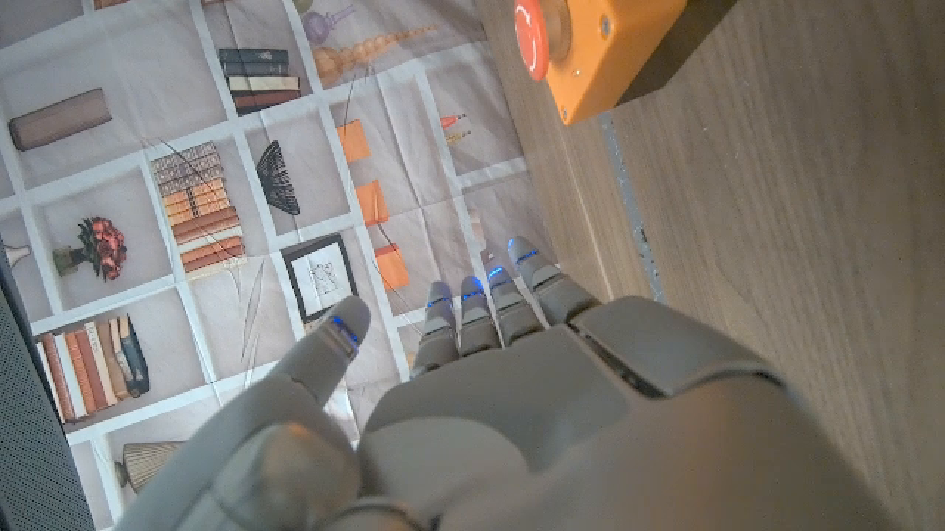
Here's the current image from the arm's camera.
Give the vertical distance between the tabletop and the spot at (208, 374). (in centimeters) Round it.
58

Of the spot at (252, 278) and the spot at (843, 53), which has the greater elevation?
spot at (252, 278)

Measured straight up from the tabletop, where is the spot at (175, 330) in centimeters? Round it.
61

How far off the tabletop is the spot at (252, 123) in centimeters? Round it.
39

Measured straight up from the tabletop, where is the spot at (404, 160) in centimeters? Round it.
18

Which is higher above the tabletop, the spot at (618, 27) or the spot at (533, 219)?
spot at (618, 27)

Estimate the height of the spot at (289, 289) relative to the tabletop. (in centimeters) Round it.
42

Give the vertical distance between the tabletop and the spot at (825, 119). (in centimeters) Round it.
0

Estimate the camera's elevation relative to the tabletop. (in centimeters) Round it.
15

